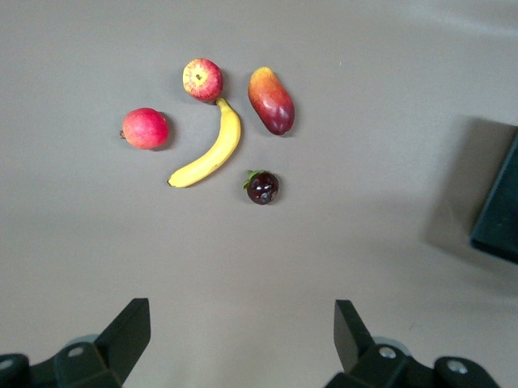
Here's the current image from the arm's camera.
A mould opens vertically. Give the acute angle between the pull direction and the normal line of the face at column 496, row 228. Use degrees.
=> Roughly 2°.
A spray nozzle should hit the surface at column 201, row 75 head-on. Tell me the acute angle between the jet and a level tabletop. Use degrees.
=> Roughly 86°.
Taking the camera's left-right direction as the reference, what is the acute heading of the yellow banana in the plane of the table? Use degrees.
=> Roughly 58°.
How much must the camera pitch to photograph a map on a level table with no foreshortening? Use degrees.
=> Roughly 8°.
